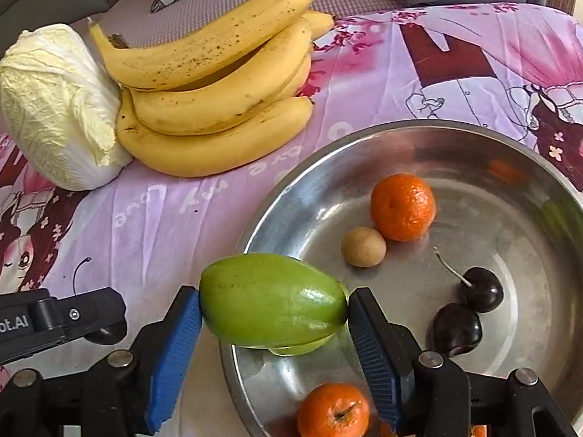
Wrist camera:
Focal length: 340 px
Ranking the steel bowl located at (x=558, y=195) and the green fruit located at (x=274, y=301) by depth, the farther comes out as the steel bowl.
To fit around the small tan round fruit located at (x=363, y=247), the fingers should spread 2.7 cm.
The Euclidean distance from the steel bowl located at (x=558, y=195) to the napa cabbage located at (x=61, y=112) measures 35.6 cm.
